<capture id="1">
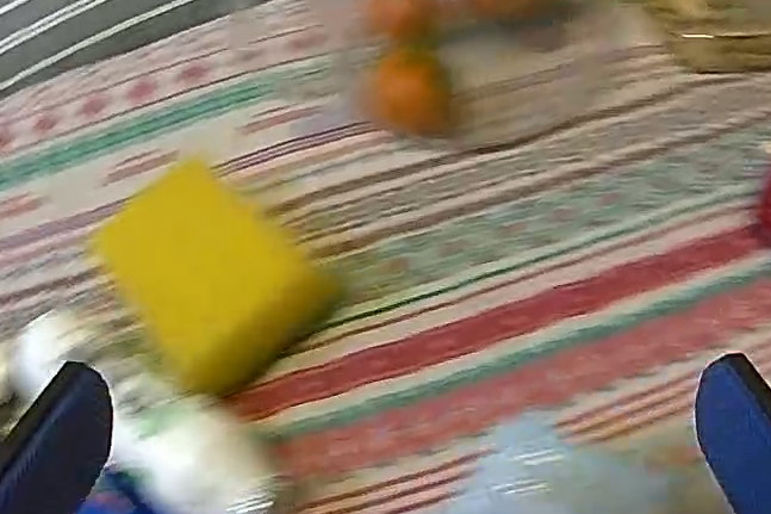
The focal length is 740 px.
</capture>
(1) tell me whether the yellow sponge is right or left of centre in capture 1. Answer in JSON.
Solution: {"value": "left"}
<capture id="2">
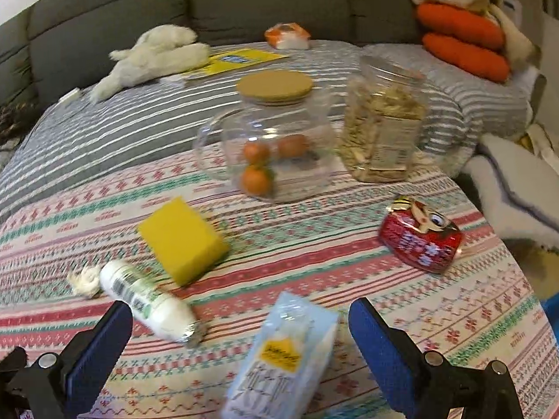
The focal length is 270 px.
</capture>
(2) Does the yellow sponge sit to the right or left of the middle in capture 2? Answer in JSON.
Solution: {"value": "left"}
